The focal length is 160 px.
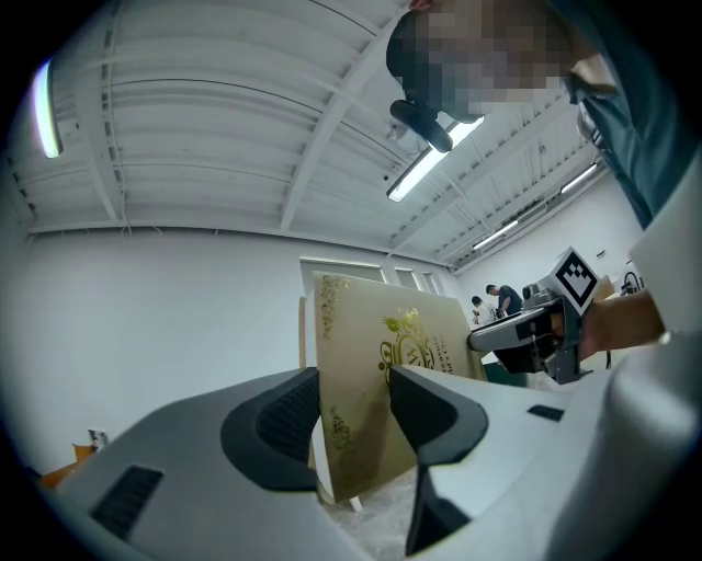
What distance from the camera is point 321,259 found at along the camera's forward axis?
7.164ft

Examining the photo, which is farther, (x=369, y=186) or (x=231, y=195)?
(x=369, y=186)

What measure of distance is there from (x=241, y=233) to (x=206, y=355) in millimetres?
1341

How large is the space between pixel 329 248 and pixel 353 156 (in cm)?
126.8

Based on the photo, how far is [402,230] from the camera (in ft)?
8.922

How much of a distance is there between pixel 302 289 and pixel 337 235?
92.8 centimetres

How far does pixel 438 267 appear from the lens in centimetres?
424.2

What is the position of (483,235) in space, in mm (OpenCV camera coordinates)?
(2954, -1092, 3132)

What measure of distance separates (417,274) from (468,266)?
2.085m

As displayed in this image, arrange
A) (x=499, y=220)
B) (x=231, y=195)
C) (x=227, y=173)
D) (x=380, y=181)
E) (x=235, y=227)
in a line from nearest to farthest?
(x=227, y=173) < (x=231, y=195) < (x=235, y=227) < (x=380, y=181) < (x=499, y=220)

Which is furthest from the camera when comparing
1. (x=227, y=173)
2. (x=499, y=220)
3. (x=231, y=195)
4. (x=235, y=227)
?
(x=499, y=220)

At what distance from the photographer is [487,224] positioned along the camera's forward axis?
287.4 centimetres

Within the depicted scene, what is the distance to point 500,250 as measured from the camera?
11.420 feet

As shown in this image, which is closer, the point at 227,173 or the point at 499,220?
the point at 227,173

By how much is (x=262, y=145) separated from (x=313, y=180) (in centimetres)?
58.8

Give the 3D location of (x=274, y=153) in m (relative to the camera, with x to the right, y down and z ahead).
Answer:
(-0.678, -1.120, 1.144)

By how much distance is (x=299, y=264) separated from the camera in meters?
1.936

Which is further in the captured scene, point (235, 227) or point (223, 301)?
point (235, 227)

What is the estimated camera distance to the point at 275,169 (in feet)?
4.209

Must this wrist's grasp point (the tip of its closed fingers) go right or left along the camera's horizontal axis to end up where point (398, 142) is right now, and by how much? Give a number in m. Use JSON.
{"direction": "right", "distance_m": 0.347}

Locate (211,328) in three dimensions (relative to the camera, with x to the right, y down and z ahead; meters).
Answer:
(-1.213, 0.388, 1.138)

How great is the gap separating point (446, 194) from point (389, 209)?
0.880 metres

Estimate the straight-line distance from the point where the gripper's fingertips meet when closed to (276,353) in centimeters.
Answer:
154.5

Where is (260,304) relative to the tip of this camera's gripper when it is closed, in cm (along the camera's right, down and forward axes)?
(-90.5, 15.3, 137.1)

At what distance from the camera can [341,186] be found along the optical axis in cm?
167.4

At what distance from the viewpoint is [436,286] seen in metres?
3.936

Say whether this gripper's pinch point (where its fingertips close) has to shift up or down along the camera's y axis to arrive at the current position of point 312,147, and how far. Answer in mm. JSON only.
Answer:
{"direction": "up", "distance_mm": 1105}
